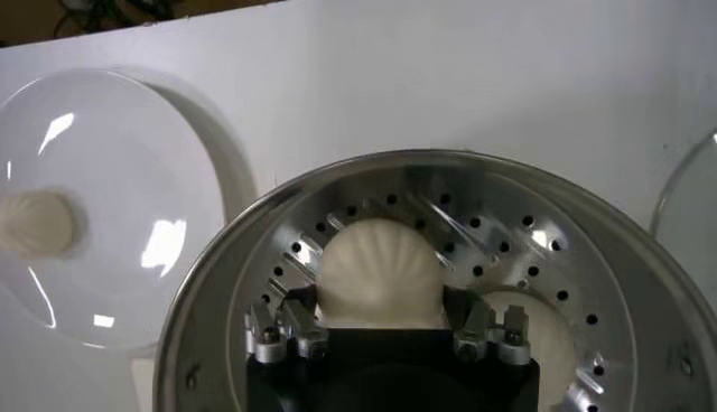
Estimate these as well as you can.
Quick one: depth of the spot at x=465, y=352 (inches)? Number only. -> 5.9
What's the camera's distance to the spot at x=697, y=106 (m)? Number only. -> 0.346
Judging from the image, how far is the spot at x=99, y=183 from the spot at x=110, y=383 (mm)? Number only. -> 258
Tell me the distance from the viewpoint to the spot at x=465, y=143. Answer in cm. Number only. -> 37.6
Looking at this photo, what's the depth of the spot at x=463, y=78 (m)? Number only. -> 0.369
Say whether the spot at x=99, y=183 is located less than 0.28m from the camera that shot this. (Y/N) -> N
